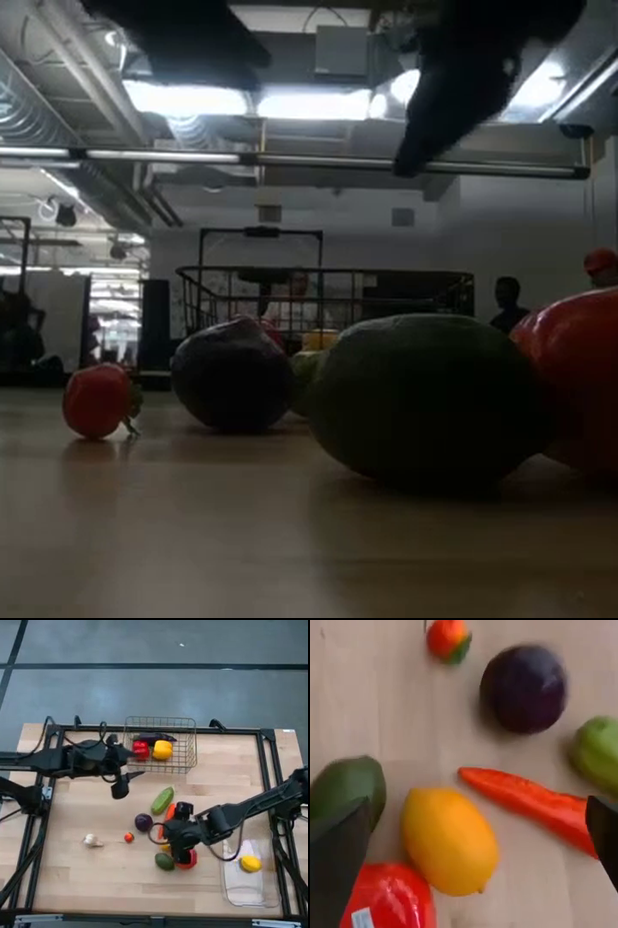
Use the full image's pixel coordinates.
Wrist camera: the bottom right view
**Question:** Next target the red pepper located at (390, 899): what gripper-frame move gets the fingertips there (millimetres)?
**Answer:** left by 42 mm / down by 74 mm / forward by 35 mm

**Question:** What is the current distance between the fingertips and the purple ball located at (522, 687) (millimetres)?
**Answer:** approx. 118 mm

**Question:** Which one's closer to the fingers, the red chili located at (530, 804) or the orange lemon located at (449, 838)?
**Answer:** the orange lemon

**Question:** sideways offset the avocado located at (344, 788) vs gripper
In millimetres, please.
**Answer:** left by 72 mm

